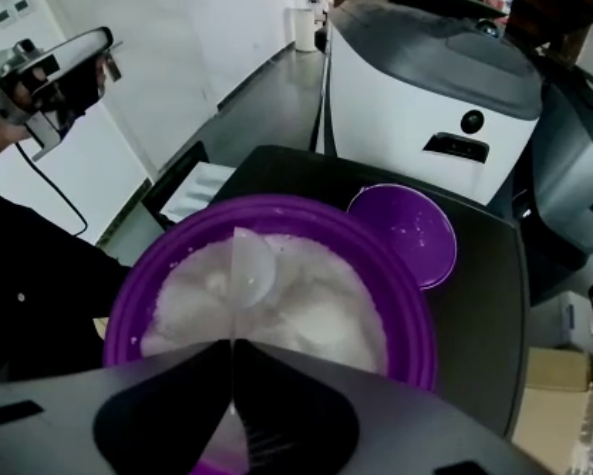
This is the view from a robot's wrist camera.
Operator: Taking 580 mm as the threshold, is the purple lid at (401, 236) beyond it from the camera?
Robot: no
Operator: Taking 50 mm as the threshold, is the surface at (161, 262) beyond it from the camera?
Robot: yes
Operator: Taking 40 mm as the threshold, is the purple tub at (132, 297) beyond it from the camera?
Robot: yes
Operator: Taking 200 mm as the threshold, is the surface at (118, 344) beyond it from the camera?
Robot: no
Operator: Taking 500 mm as the threshold, is the surface at (154, 192) beyond it from the camera?
Robot: no
Operator: Taking 2000 mm as the threshold, is the surface at (113, 131) beyond it from the camera?
Robot: no
